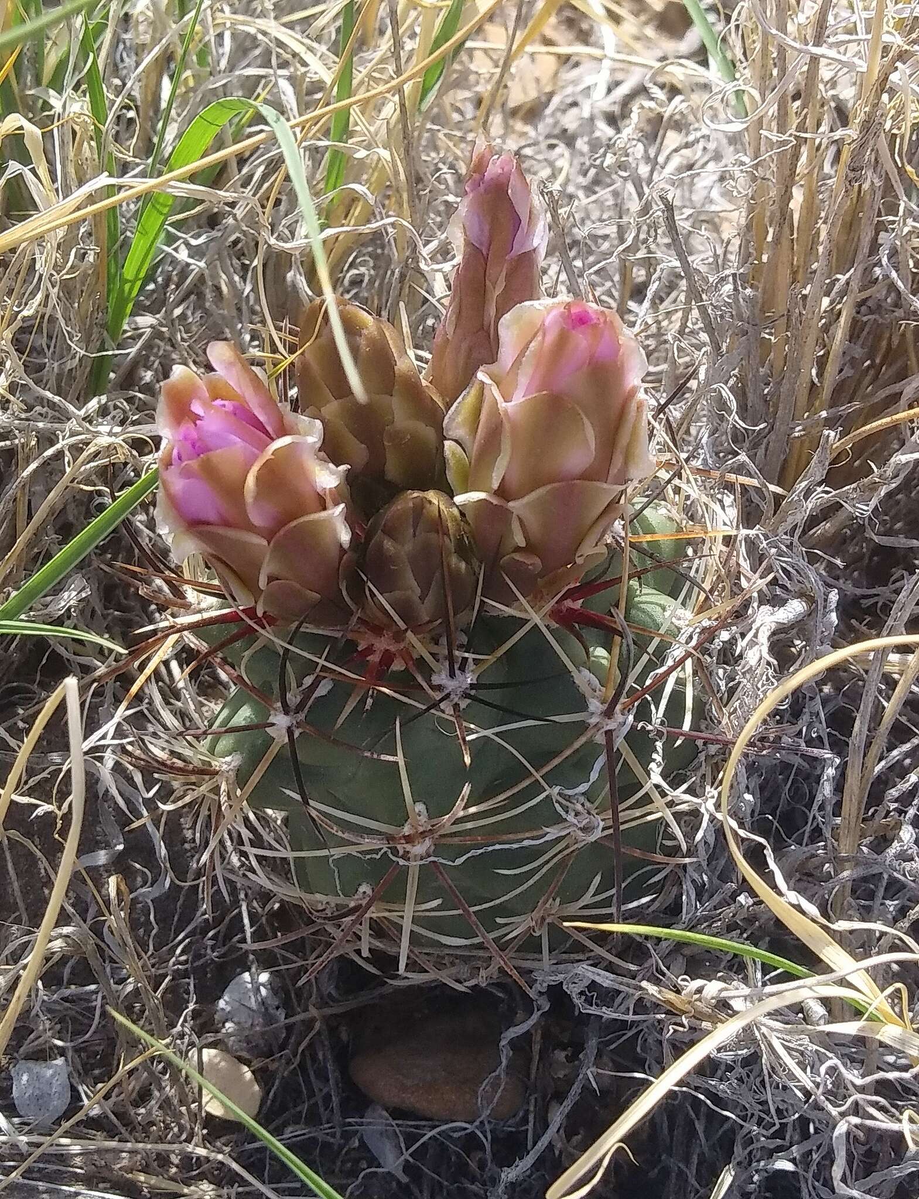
Input: Estimate the camera's range to the green grass blade located at x=716, y=946. Tell me briefly.
Output: It's roughly 0.257 meters from the lens.
Input: Give an estimate of the overall length of the cactus located at x=441, y=613. Tell me briefly.
Output: 0.125 meters.
Input: How much distance lies between the green cactus body located at x=505, y=781 and the cream-colored petal located at x=566, y=519, point to point? Tell me briefly.
Output: Best guess: 0.049 meters.
Input: Give me the longest visible dimension of the brown rock. Tell me briefly.
Output: It's about 0.033 meters long.
Input: how long is the green cactus body
Tell me briefly.
Output: Around 0.071 meters, longest side.
Input: The closed flower bud located at x=550, y=444 — real length? Tell me briefly.
Output: It's 0.044 meters long.
Input: I need the width of the cactus located at x=441, y=613. Tell me briefly.
Output: Somewhere near 0.074 meters.
